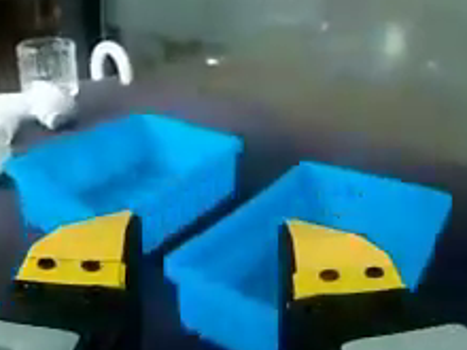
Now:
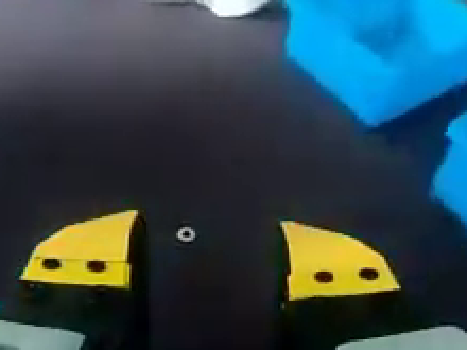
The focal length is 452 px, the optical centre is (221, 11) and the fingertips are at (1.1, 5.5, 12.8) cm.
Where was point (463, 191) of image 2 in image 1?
[209, 323]
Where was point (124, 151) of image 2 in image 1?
out of view
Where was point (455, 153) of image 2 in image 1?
[184, 290]
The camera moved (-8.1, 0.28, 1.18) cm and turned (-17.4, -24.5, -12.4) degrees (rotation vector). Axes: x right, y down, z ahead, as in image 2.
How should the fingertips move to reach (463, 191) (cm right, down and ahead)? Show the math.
Match in image 1: (209, 323)
Lens distortion: too large to triangulate
Depth: about 21.7 cm
Right of the camera: about 13.9 cm
Down from the camera: about 10.4 cm
From the fingertips = (right, down, depth) - fingertips = (13.9, 10.4, 21.7) - (1.1, 5.5, 12.8) = (12.8, 4.9, 8.9) cm
If I closed now, would that point be between the fingertips? no
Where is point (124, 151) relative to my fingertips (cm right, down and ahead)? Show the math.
Match in image 1: out of view, so can't triangulate
Depth: about 25.4 cm
Right of the camera: about -5.8 cm
Down from the camera: about 8.3 cm
From the fingertips = (right, down, depth) - fingertips = (-5.8, 8.3, 25.4) - (1.1, 5.5, 12.8) = (-6.9, 2.8, 12.6) cm
If I closed now, would that point be between the fingertips? no
